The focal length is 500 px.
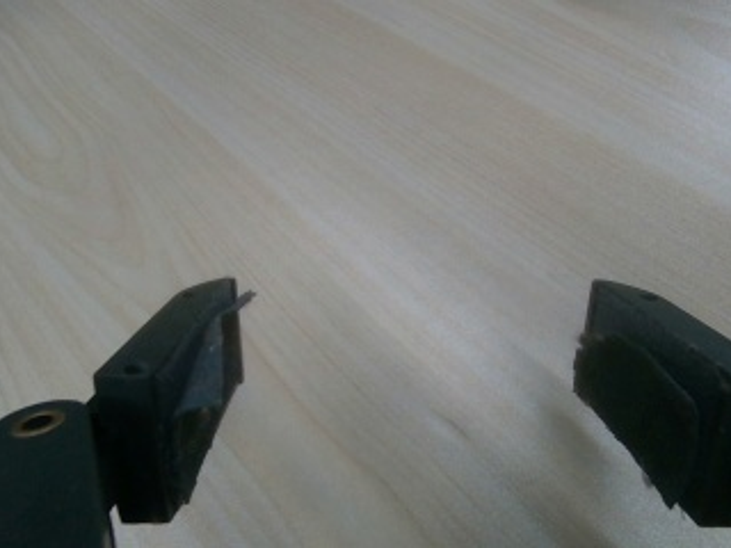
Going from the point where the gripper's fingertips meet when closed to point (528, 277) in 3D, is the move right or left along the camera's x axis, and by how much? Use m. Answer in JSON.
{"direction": "right", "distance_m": 0.036}

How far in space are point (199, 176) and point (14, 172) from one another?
0.257 feet

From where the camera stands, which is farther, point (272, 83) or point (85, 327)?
point (272, 83)

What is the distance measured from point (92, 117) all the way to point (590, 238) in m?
0.19

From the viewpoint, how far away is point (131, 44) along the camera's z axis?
21.9cm

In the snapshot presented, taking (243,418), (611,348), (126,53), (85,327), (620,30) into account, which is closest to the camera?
(611,348)

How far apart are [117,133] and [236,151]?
0.05m

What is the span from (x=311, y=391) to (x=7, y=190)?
0.15 meters

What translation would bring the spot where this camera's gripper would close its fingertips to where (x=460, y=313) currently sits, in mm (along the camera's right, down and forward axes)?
(17, 4, 22)

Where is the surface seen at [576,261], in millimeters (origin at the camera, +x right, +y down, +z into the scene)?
(58, -3, 137)

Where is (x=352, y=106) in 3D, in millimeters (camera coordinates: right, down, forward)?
(-4, -61, 179)

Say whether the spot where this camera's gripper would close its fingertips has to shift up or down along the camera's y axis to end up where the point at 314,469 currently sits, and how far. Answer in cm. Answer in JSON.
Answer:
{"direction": "down", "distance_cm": 4.1}

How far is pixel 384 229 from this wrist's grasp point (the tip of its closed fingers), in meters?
0.04

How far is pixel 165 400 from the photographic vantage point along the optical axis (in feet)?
0.21

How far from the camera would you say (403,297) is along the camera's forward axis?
13.9 centimetres

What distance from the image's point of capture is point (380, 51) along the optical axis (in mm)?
191

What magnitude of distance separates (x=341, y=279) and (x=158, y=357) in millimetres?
82

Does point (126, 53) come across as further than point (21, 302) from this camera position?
Yes

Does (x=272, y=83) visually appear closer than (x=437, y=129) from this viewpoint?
No

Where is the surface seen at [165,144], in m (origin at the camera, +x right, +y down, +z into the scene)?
(-0.074, -0.048, 0.184)

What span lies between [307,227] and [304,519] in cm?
8.3

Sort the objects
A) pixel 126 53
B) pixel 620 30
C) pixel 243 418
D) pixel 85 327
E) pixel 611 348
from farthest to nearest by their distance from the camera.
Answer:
pixel 126 53
pixel 620 30
pixel 85 327
pixel 243 418
pixel 611 348

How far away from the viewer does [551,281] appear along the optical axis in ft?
0.44

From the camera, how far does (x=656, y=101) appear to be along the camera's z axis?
0.16 meters

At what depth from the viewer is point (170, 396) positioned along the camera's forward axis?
0.07 m

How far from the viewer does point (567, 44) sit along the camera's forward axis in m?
0.18

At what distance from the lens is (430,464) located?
11.7 centimetres
